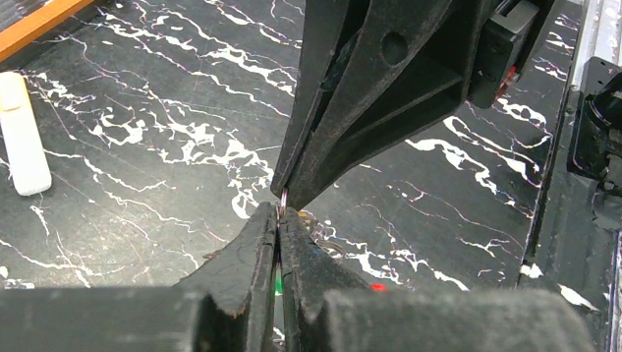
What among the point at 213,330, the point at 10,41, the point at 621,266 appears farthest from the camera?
the point at 621,266

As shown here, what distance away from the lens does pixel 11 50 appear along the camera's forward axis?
0.338 meters

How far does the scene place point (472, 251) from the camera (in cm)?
34.1

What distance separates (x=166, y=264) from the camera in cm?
28.5

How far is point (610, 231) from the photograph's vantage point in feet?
1.261

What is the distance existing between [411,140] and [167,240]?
0.755 feet

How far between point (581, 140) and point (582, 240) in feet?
0.372

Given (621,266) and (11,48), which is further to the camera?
(621,266)

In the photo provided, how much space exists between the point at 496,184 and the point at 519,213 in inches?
1.22

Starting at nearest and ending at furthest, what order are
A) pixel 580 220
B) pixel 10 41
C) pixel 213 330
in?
pixel 213 330
pixel 10 41
pixel 580 220

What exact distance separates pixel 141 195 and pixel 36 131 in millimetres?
98

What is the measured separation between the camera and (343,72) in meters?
0.134

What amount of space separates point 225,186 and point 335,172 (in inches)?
7.11

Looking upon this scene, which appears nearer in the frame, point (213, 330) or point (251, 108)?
point (213, 330)

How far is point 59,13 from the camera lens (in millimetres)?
366

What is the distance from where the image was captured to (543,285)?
340 mm

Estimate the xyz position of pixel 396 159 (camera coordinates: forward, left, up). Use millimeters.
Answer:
(378, -74, 14)

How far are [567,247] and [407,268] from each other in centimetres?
15.0

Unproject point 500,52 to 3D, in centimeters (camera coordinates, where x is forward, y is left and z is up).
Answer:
(13.0, -5.7, 3.7)

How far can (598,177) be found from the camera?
1.352ft

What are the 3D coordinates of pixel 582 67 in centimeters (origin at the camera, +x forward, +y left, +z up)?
(51.7, -32.1, 12.9)

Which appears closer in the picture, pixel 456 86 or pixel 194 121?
pixel 456 86

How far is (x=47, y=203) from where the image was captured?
290 mm
